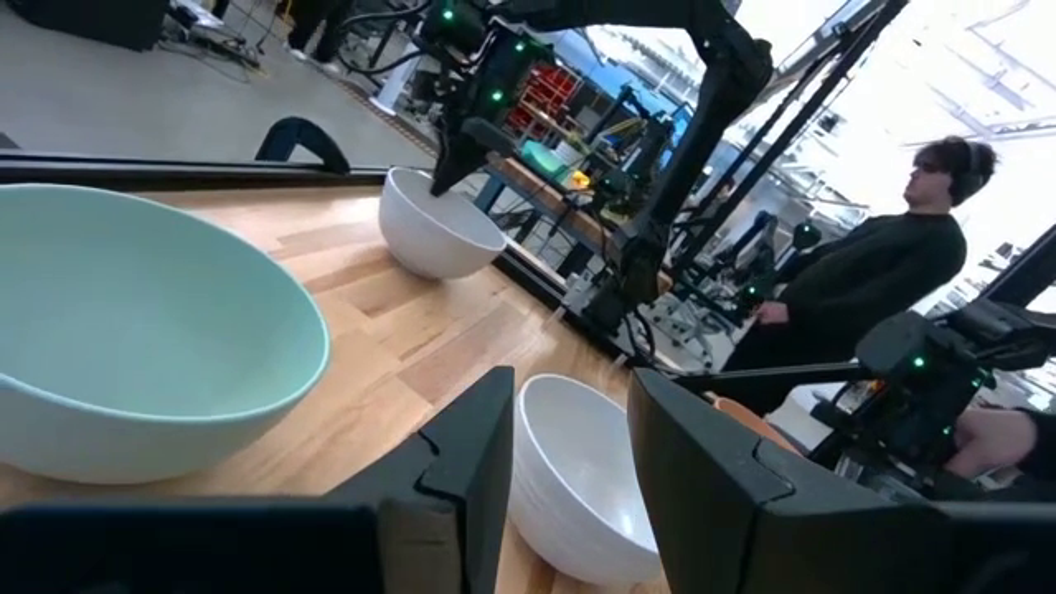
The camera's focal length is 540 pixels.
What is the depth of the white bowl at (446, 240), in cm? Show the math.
Real span: about 13.3 cm
Edges: (380, 203), (490, 260)
Span in the image = sqrt((490 - 380)^2 + (260 - 203)^2) = 124 px
Distance from the camera = focal length * real span / span in the image = 540 * 13.3 / 124 = 57.9 cm
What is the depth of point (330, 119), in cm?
414.9
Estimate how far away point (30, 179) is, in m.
0.324
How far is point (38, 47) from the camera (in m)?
2.353
